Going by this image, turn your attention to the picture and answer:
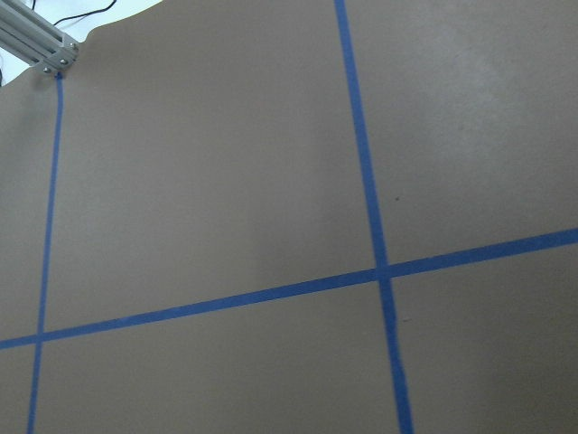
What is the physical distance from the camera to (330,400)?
1.058 feet

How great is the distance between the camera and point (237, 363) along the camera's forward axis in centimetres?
36.3

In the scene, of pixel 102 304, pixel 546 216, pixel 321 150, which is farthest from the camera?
pixel 102 304

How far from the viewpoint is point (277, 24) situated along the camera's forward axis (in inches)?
17.47

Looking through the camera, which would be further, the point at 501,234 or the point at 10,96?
the point at 10,96

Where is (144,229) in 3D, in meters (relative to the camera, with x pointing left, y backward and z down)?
(0.155, -0.448, 0.015)

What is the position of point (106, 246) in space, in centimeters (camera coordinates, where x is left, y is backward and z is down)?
(20.5, -46.6, 3.4)

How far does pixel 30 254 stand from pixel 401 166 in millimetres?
457

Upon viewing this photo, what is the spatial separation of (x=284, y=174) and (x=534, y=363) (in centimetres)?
24.5

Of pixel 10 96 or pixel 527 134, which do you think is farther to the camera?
pixel 10 96

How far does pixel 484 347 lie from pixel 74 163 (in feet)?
1.630

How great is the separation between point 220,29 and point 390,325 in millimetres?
372

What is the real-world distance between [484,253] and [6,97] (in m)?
0.695

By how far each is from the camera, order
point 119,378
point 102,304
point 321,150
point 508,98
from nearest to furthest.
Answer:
point 508,98 < point 321,150 < point 119,378 < point 102,304

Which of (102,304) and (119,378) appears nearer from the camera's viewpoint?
(119,378)

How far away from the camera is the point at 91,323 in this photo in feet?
1.462

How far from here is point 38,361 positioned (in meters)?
0.464

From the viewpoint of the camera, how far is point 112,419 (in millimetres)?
402

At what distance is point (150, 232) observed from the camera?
1.456ft

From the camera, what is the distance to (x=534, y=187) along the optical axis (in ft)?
0.989

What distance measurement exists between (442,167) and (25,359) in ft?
1.605

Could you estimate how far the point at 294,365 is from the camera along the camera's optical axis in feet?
1.120

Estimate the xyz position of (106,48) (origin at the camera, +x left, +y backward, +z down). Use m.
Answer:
(0.247, -0.560, -0.225)
